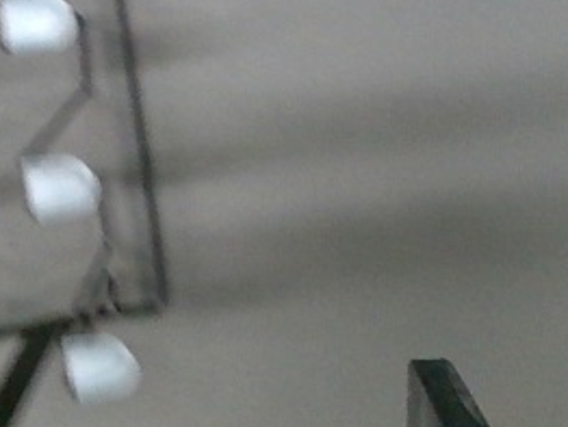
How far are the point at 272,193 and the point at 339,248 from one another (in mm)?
49

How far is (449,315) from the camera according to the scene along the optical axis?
496 mm

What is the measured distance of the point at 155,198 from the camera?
1.536ft

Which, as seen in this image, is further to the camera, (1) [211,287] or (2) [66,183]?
(1) [211,287]

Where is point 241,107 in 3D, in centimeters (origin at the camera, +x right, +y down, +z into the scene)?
(-2.4, -5.9, 45.7)

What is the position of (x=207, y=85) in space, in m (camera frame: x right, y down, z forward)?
(-0.042, -0.070, 0.453)

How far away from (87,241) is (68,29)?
0.649 feet

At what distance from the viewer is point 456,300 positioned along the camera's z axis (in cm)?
49.4

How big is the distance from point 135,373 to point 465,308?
0.19 m

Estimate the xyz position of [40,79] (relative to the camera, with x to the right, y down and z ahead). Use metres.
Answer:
(-0.134, -0.073, 0.446)

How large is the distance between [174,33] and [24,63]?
0.08m

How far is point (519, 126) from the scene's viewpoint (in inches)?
18.45

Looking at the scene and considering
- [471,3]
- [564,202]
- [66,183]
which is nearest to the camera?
[66,183]

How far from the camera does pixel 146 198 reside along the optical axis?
0.47m

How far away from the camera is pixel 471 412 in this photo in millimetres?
137

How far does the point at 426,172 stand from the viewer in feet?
1.55

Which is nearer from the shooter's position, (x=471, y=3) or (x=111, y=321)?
(x=471, y=3)

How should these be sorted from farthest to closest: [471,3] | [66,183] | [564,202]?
[564,202], [471,3], [66,183]

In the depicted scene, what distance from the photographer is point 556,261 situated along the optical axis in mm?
491

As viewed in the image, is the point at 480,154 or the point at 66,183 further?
the point at 480,154

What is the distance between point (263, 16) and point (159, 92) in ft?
0.23

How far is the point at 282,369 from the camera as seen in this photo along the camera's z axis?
1.640 ft

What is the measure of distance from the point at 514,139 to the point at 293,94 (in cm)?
12.4
